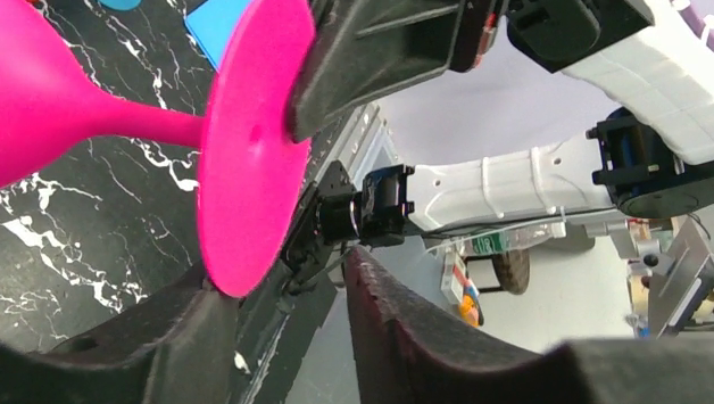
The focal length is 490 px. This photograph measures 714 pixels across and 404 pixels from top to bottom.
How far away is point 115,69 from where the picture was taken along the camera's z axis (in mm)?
417

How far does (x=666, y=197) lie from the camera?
44.2 centimetres

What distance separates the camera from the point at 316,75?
5.30 inches

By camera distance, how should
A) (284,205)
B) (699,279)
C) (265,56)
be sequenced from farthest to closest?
(699,279), (284,205), (265,56)

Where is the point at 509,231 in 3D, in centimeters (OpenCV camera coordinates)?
(27.9, 5.4, 95.0)

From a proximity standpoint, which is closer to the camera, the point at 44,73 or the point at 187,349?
the point at 187,349

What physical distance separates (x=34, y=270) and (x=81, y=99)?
0.911 feet

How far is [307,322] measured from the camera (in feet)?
1.989

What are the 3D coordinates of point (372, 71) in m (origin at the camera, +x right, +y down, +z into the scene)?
(0.005, -0.044, 0.167)

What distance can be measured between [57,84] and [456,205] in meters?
0.468

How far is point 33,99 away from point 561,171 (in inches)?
18.39

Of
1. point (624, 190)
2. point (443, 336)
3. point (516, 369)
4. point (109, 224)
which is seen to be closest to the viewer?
point (516, 369)

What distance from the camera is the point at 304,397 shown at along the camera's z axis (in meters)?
0.579

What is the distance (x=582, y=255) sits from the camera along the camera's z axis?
3.062m

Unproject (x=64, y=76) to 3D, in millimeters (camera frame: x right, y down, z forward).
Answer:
(-76, -33, 118)

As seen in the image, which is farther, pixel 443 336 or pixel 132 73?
pixel 132 73

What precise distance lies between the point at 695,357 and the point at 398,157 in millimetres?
893

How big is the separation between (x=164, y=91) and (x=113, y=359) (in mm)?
455

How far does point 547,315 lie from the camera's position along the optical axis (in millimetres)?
2865

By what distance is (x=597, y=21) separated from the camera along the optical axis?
26.7 cm

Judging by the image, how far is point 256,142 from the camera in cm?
12.0

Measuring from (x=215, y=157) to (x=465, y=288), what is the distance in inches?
39.51

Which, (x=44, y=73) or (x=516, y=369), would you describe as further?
(x=44, y=73)
